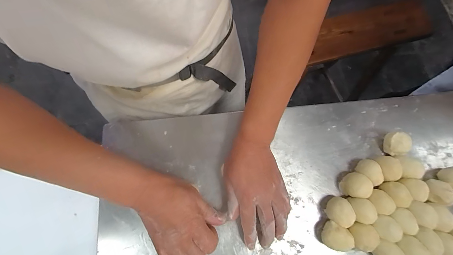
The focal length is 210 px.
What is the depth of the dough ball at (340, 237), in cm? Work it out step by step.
Endpoints: (322, 229), (354, 247)
Actual size: about 5.8 cm
Size in the image = sqrt((354 - 322)^2 + (247 - 229)^2) = 37 px
Depth = focal length * actual size / size in the image = 210 * 5.8 / 37 = 32.9 cm
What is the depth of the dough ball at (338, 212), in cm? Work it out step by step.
Endpoints: (326, 203), (355, 220)
Actual size: about 5.5 cm
Size in the image = sqrt((355 - 326)^2 + (220 - 203)^2) = 34 px
Depth = focal length * actual size / size in the image = 210 * 5.5 / 34 = 34.0 cm
